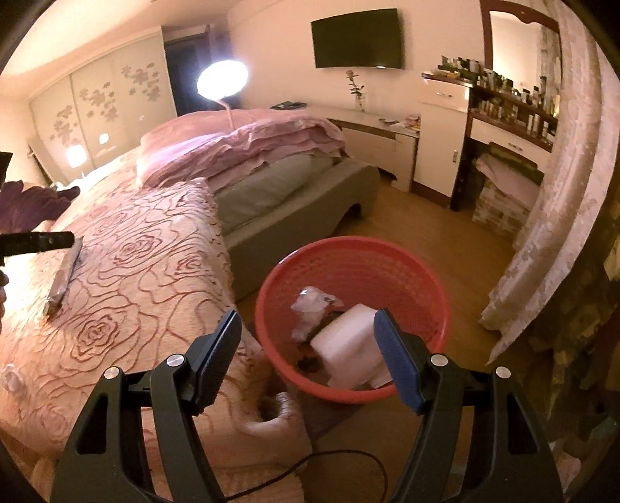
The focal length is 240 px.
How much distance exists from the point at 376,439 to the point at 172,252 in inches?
25.39

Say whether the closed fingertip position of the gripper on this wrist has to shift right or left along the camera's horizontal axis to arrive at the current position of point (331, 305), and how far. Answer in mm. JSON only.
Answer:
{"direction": "right", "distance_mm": 27}

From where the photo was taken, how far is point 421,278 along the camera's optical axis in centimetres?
26.2

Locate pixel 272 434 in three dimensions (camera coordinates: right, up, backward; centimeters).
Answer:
(-2.5, -13.0, -13.5)

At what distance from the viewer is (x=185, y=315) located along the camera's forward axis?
0.590ft

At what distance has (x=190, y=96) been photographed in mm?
2695

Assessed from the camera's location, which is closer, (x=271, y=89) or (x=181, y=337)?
(x=181, y=337)

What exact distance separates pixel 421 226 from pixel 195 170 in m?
1.088

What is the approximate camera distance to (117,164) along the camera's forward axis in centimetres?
135.9

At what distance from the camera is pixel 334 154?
3.485 ft

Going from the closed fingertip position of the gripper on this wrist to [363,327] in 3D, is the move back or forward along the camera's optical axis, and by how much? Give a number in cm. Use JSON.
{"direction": "forward", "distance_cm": 10.5}

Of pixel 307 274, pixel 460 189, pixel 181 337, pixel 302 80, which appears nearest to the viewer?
pixel 181 337

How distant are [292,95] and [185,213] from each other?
2.669 m

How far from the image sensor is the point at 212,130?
35.55 inches

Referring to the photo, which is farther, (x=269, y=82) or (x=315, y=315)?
(x=269, y=82)

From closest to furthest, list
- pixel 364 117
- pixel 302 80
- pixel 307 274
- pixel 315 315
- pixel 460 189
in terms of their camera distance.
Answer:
pixel 315 315, pixel 307 274, pixel 460 189, pixel 364 117, pixel 302 80

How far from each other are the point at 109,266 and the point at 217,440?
26.2 centimetres

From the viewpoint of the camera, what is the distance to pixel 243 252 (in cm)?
81.9

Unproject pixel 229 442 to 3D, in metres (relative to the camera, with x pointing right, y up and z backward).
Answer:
(-0.050, -0.120, -0.112)

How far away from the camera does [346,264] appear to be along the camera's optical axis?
0.318 m

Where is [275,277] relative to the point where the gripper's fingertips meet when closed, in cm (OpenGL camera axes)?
(-3.8, 1.0, -14.2)

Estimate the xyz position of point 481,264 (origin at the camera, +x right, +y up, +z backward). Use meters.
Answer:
(0.829, -0.045, -0.923)

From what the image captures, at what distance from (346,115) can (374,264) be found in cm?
173.6

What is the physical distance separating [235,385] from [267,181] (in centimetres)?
78.8

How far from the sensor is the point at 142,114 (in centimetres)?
236.0

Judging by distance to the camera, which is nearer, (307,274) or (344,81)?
(307,274)

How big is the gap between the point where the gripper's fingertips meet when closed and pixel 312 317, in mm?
152
